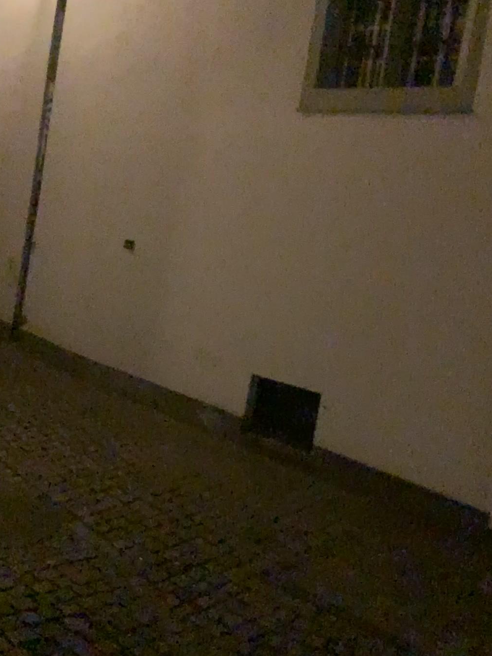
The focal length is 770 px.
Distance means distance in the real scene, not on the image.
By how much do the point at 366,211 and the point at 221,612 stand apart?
2593 mm

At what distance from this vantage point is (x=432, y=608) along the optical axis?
351 cm

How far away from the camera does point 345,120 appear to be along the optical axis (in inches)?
192

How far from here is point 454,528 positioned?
4.34 m

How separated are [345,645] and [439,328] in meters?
1.99

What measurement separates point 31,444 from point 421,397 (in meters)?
2.45

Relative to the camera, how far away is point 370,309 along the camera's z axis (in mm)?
4799

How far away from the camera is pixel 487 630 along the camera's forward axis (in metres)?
3.36

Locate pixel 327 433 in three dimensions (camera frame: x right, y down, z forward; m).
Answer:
(0.52, 0.68, 5.01)

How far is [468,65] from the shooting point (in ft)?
14.4

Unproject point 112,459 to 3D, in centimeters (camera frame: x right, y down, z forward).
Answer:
(-84, 82, 494)

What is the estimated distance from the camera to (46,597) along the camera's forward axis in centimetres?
319

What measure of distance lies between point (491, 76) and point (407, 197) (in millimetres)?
827

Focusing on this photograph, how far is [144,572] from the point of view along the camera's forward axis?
140 inches

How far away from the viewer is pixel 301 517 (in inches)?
171

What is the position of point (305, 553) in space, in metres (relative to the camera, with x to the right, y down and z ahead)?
(0.30, 1.12, 3.90)
